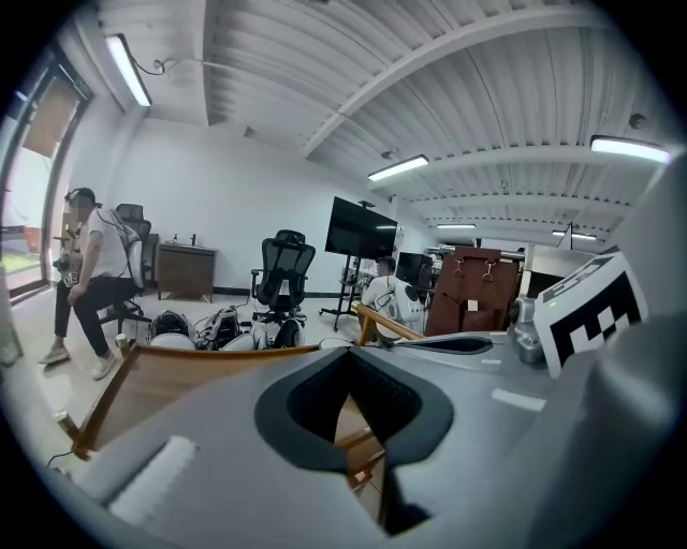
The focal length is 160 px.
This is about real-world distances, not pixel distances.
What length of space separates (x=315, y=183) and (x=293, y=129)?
1.060m

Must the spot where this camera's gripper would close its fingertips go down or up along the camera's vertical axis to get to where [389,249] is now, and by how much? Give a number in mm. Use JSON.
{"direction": "up", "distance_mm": 398}

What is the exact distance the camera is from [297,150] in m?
2.555

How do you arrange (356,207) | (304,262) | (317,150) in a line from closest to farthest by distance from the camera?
(304,262)
(356,207)
(317,150)

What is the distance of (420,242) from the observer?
4.888 meters

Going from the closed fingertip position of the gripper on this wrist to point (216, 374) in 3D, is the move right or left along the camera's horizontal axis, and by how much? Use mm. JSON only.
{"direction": "left", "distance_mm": 273}

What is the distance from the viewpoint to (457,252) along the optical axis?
49.3 centimetres

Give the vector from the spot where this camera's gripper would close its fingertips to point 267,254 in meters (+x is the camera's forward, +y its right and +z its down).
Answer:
(1.288, -0.704, -0.196)

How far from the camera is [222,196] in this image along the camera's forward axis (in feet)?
6.638

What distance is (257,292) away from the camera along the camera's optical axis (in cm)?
146.7

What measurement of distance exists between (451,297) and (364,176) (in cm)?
369.3

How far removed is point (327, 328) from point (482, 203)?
165.07 inches

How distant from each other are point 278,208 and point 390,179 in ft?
7.715

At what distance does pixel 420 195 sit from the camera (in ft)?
12.355

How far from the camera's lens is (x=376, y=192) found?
150.99 inches

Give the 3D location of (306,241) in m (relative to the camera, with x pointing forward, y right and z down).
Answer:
(2.970, -0.702, -0.535)

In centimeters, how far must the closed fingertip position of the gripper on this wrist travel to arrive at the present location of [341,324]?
223.4

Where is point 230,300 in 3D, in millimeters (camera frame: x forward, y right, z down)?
(2120, -1708, 463)

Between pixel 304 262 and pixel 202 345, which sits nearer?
pixel 202 345

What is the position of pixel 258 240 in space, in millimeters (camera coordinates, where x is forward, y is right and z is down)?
(2473, -1417, -489)

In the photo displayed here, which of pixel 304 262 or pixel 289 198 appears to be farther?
pixel 289 198

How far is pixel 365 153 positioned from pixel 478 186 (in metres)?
2.388

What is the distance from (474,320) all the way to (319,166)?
3.433 metres

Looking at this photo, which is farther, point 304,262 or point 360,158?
point 360,158

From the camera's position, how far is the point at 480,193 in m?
2.747

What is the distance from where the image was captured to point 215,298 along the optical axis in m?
2.030

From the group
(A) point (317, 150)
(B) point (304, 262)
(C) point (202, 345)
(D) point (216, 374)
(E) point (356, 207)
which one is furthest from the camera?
(A) point (317, 150)
